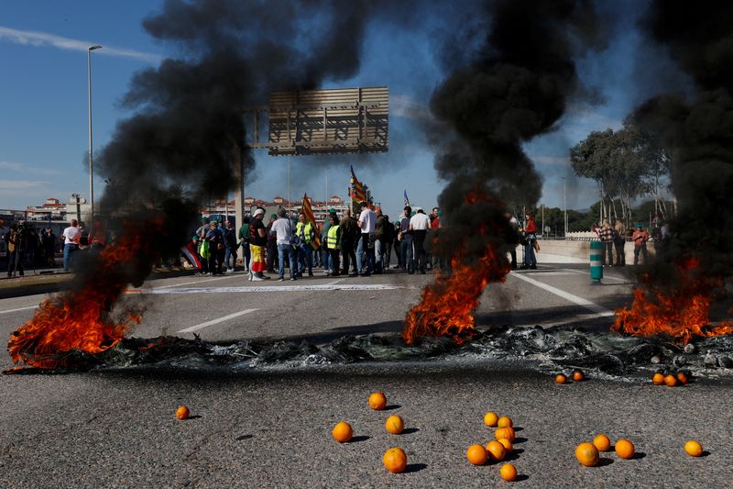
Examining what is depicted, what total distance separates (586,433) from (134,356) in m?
4.03

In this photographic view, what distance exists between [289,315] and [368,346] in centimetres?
351

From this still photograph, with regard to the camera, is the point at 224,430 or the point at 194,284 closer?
the point at 224,430

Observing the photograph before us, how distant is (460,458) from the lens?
3.33m

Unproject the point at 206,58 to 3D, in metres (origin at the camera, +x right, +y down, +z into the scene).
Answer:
(-1.59, -1.85, 6.36)

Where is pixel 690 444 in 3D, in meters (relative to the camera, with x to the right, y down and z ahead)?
(1.67, 1.03, 3.30)

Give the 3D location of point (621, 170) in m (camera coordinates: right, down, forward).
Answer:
(3.61, -1.05, 9.05)

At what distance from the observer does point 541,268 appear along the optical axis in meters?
21.6

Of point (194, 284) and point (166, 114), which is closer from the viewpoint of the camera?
point (166, 114)

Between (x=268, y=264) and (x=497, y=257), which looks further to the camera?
(x=268, y=264)

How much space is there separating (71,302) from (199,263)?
50.0ft

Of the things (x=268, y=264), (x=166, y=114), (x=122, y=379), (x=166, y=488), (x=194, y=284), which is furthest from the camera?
(x=268, y=264)

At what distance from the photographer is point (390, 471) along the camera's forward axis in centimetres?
315

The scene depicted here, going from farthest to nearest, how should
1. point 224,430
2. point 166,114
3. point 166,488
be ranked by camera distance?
point 166,114
point 224,430
point 166,488

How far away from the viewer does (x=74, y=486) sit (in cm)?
306

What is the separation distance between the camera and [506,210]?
654 cm

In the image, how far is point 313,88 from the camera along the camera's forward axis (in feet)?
23.1

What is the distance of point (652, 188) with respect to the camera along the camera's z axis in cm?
729

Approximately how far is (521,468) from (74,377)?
12.8ft

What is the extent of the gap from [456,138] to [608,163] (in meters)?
2.90

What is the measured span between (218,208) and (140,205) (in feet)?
3.90

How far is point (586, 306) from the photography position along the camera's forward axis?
377 inches

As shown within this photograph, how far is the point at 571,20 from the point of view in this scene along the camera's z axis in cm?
668
